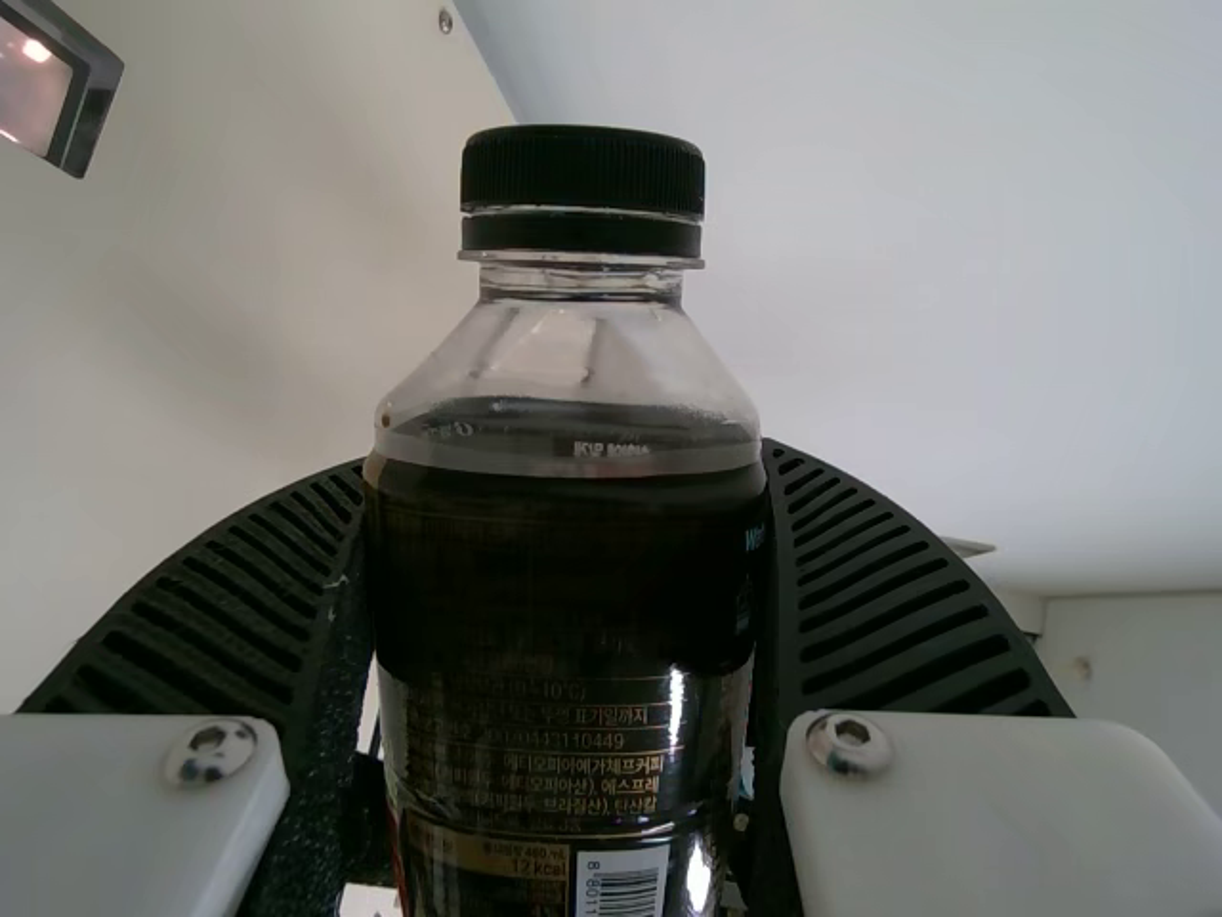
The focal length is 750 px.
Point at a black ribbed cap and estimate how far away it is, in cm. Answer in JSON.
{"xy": [604, 170], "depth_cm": 10.0}
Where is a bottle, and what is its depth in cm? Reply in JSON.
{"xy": [566, 516], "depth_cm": 9.3}
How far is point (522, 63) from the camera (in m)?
0.59
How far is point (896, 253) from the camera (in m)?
0.67
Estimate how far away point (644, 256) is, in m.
0.10
